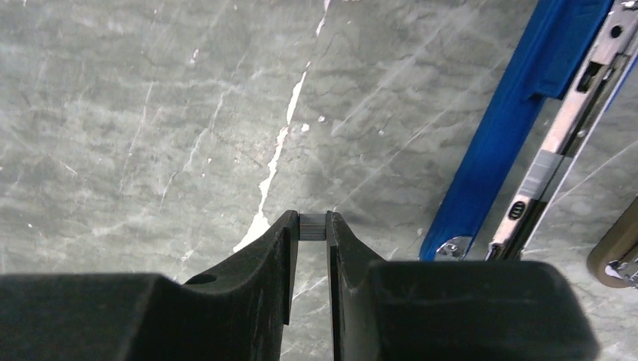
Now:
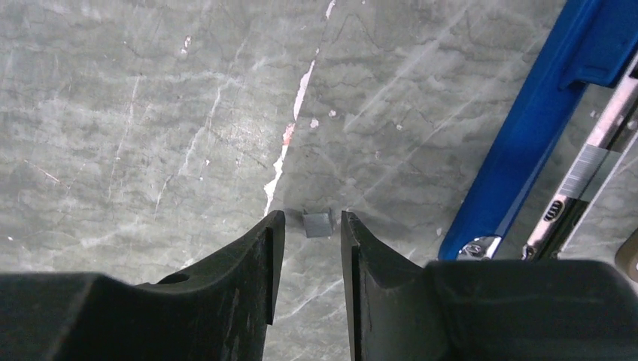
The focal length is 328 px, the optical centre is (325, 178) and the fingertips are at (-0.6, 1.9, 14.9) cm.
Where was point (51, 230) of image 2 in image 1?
[66, 219]
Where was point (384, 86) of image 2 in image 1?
[368, 95]
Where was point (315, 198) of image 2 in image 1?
[306, 196]
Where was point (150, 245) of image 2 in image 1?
[154, 236]
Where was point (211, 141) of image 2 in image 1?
[213, 141]
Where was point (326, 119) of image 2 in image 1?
[315, 124]
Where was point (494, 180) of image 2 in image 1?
[469, 183]
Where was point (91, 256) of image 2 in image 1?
[101, 245]
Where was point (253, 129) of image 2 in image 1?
[250, 131]
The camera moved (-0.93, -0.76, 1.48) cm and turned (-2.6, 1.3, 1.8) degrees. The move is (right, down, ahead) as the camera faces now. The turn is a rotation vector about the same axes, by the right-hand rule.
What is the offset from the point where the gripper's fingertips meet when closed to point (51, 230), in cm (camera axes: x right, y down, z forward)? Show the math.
Match in image 1: (66, 219)
Lens distortion: small
With the camera's turn undone = (66, 219) rotated by (2.6, -1.3, -1.8) degrees = (56, 213)
Parallax in y = 213 - 230 = -17 px
Pixels from centre = 213 - 178 = 35 px
Depth = (focal length · move down - pixels from centre · move ahead) / parallax = (328 · (-0.76) - 35 · 1.48) / (-17) = (-249.28 - 51.8) / (-17) = -301.08 / (-17) = 17.7 cm
Right of the camera ≈ -15.0 cm
Down from the camera ≈ 2.8 cm
Offset = (right, down, depth) - fingertips = (-15.0, 2.8, 17.7) - (-0.6, 1.9, 14.9) = (-14.4, 0.9, 2.8) cm
Is that point where the fingertips would close? no
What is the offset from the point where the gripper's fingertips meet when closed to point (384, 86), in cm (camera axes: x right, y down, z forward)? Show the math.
Match in image 1: (368, 95)
Lens distortion: small
With the camera's turn undone = (368, 95) rotated by (2.6, -1.3, -1.8) degrees = (358, 78)
Parallax in x = 358 - 384 = -26 px
Pixels from centre = 358 - 325 = 33 px
Depth = (focal length · move right - pixels from centre · move ahead) / parallax = (328 · (-0.93) - 33 · 1.48) / (-26) = (-305.04 - 48.84) / (-26) = -353.88 / (-26) = 13.6 cm
Right of the camera = (x - centre x) · depth / focal length = (384 - 325) · 13.6 / 328 = 2.4 cm
Down from the camera = (y - centre y) · depth / focal length = (86 - 178) · 13.6 / 328 = -3.8 cm
Offset = (right, down, depth) - fingertips = (2.4, -3.8, 13.6) - (-0.6, 1.9, 14.9) = (3.0, -5.7, -1.3) cm
Is that point where the fingertips would close? no
